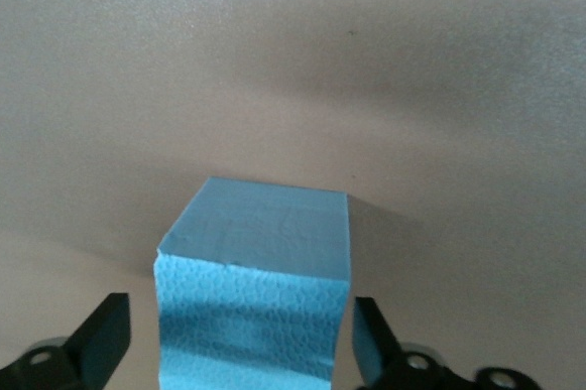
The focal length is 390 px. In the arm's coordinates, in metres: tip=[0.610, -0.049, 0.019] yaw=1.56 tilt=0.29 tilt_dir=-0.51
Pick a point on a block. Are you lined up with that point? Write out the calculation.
Block: pixel (254, 260)
Going straight down, the gripper lands at: (241, 320)
Offset right in the picture ~ 0.012 m
Offset up in the picture ~ 0.053 m
Picture right, in the arm's axes = (cos(yaw), sin(yaw)) = (cos(1.56), sin(1.56)) = (0.011, 1.000)
Picture up, in the arm's axes = (-sin(yaw), cos(yaw)) = (-1.000, 0.011)
Move = offset right * picture right + offset up * picture up = 0.012 * (0.011, 1.000) + 0.053 * (-1.000, 0.011) = (-0.053, 0.013) m
Goal = tip + move = (0.610, -0.049) + (-0.053, 0.013) = (0.557, -0.036) m
Distance to move = sqrt((-0.053)**2 + 0.013**2) = 0.055 m
Lined up (within 0.02 m)? 0.055 >= 0.02, so no
